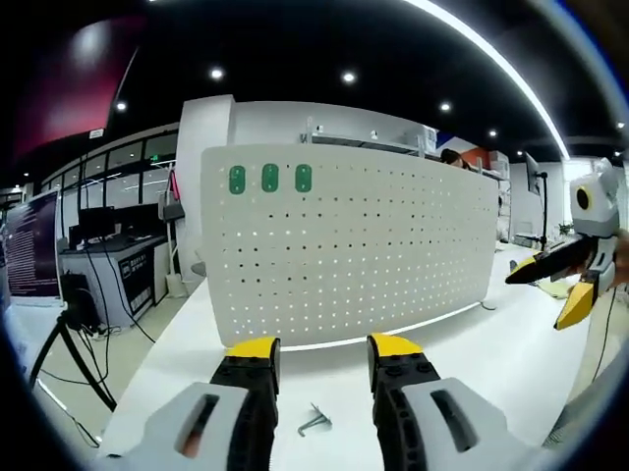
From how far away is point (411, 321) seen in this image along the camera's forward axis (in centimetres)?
41.0

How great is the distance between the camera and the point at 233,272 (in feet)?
1.034

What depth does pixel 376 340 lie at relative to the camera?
100mm

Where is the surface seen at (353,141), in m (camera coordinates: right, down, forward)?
(0.397, -1.164, 2.244)

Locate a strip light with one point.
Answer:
[491,49]

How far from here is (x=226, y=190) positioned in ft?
0.959

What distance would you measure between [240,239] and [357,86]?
301.1 cm

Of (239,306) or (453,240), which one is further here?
(453,240)

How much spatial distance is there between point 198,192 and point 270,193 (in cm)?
234.4

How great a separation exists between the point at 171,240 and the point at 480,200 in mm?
2806

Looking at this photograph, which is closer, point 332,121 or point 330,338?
point 330,338

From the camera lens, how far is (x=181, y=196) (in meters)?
2.091

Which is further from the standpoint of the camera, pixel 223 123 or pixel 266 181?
pixel 223 123

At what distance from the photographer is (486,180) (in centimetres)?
40.3

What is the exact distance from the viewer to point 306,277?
342 mm

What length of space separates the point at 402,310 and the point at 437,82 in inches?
127.83

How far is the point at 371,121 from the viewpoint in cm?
275.5

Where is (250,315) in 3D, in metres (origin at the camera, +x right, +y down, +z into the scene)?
(-0.122, 0.132, 0.332)
